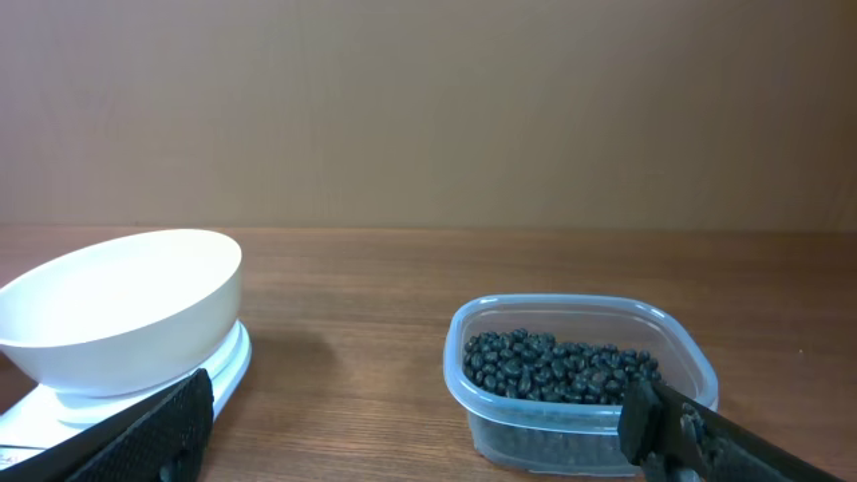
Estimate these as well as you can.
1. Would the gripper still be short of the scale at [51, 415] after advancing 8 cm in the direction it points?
yes
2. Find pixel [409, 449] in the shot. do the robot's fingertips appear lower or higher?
higher
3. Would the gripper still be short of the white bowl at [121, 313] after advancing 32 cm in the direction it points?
no
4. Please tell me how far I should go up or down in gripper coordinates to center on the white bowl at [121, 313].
142 mm down
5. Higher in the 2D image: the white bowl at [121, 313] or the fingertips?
the white bowl at [121, 313]
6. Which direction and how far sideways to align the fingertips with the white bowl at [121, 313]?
264 mm to the left
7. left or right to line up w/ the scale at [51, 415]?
left
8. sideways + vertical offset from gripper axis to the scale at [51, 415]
270 mm to the left / 173 mm down
